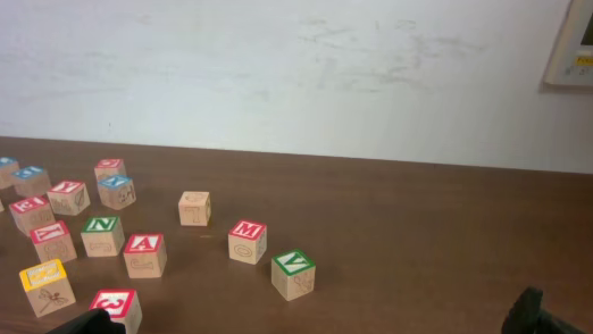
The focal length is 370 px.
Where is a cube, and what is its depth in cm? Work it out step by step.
Location: (46, 284)
Opposite edges: (39, 265), (56, 310)
Apparent size = sqrt((56 - 39)^2 + (310 - 265)^2) = 48 px
Physical size: about 4.1 cm
Depth = focal length * physical size / apparent size = 370 * 4.1 / 48 = 31.6 cm
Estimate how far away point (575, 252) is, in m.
0.42
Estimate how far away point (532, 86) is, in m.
0.57
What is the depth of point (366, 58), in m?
0.56
